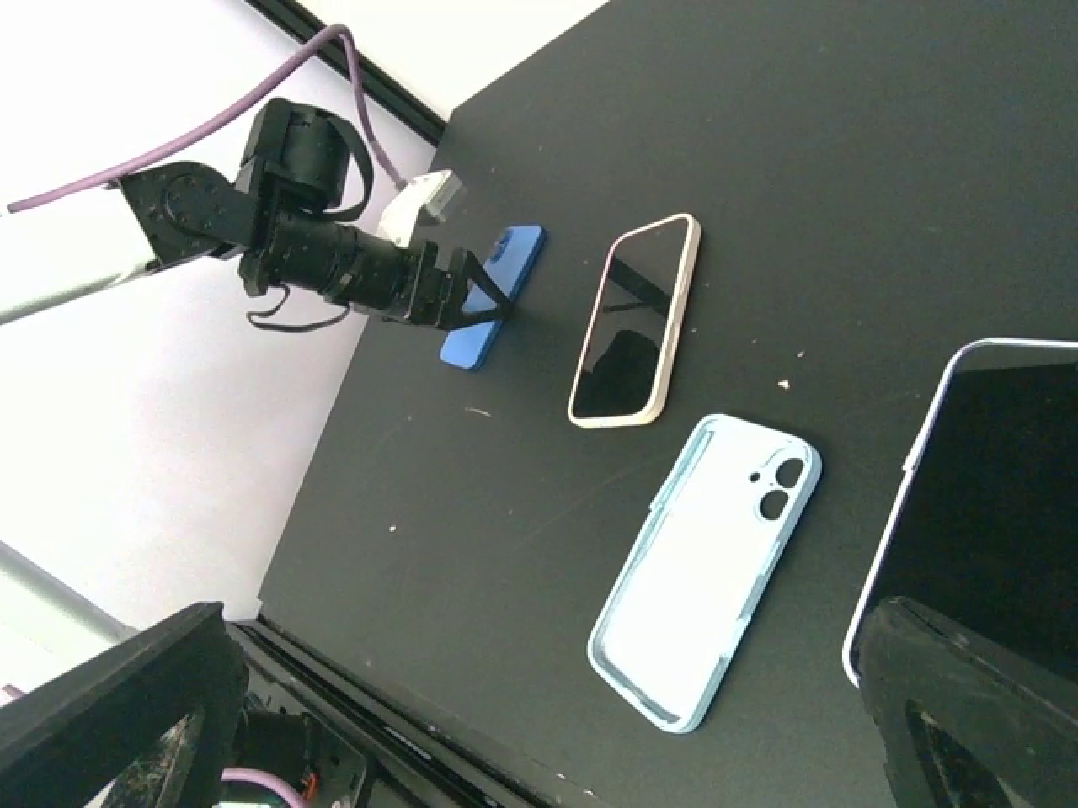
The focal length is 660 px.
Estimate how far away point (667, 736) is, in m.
0.313
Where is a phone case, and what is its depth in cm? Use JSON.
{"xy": [704, 554], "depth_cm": 33.5}
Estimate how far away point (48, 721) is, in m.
0.061
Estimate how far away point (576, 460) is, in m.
0.439
